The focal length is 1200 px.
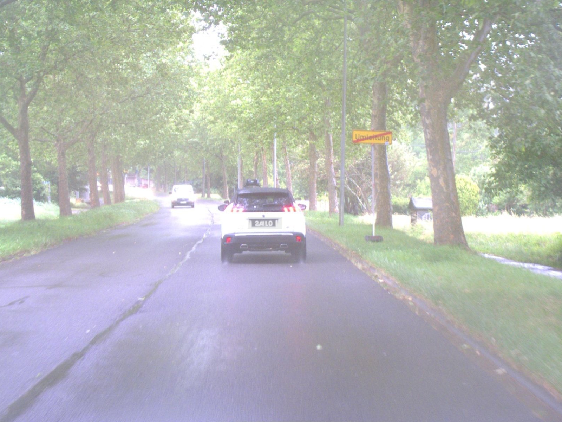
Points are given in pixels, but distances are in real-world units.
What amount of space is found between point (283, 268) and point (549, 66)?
8735 millimetres

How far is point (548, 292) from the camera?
50.2ft

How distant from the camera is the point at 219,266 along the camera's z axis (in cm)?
2385

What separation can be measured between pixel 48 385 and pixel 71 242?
2421cm

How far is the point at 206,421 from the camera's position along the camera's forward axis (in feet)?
26.4

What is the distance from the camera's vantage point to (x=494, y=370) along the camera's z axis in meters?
10.2

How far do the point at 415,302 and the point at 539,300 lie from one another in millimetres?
2341

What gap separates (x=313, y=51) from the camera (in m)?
52.5

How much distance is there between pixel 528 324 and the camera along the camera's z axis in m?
12.1

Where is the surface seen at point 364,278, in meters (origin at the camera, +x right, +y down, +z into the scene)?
(1.39, 1.12, 20.12)

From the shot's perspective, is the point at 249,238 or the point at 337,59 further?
the point at 337,59

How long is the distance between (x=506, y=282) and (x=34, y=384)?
890 cm

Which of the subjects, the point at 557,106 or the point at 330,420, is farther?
the point at 557,106

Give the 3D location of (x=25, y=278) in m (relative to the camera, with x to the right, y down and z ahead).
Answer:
(-4.40, 1.15, 20.79)

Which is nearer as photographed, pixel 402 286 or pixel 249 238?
pixel 402 286

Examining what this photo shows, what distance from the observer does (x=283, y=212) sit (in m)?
23.7

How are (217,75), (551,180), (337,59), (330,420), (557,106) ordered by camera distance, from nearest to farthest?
(330,420) < (557,106) < (551,180) < (337,59) < (217,75)

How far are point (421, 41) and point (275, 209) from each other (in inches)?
323

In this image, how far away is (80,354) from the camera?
36.7 feet

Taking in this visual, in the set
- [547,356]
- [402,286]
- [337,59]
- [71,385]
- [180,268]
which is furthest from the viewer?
[337,59]

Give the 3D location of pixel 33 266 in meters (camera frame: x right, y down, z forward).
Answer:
(-4.91, 1.10, 23.99)

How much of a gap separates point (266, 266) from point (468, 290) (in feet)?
29.0

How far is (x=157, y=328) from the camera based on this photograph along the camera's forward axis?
13.3 m
